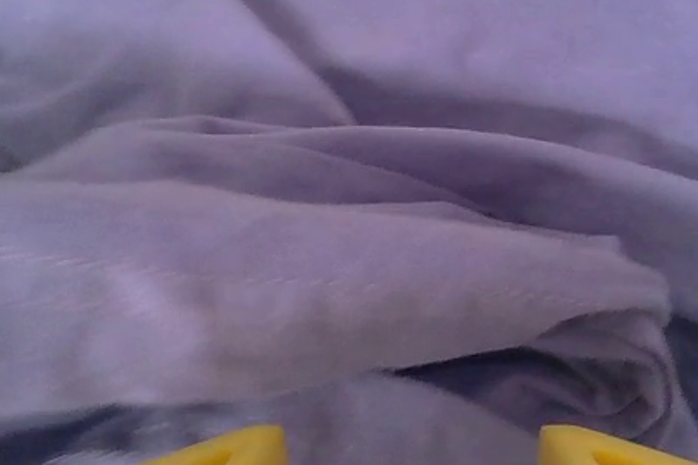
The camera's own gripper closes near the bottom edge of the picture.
end effector tip to the cloth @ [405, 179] distance ... 7 centimeters
